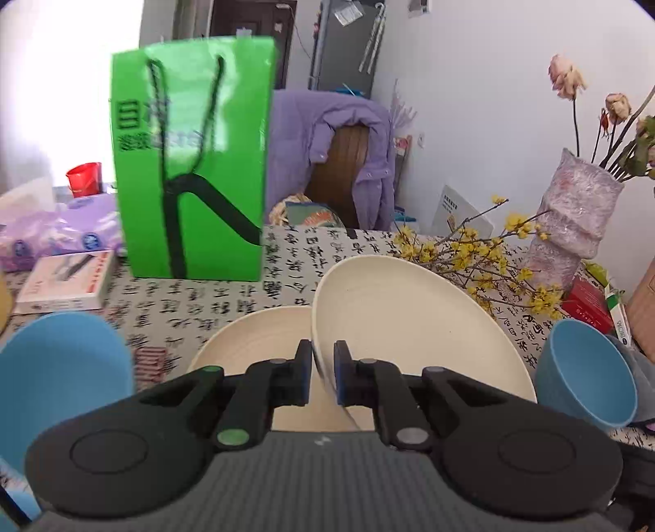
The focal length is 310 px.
Prompt: Where along the depth axis is the pink vase located at [573, 221], counting from the camera in centimeters? Round it.
Response: 34 centimetres

Prompt: For my depth test, please say which of the book located at [66, 278] and the cream plate located at [409, 327] is the farther object.
Response: The book

Prompt: how far away is the green paper bag located at [192, 163] from the camera in this shot
I need it in centimeters. Round it.
Response: 27 centimetres

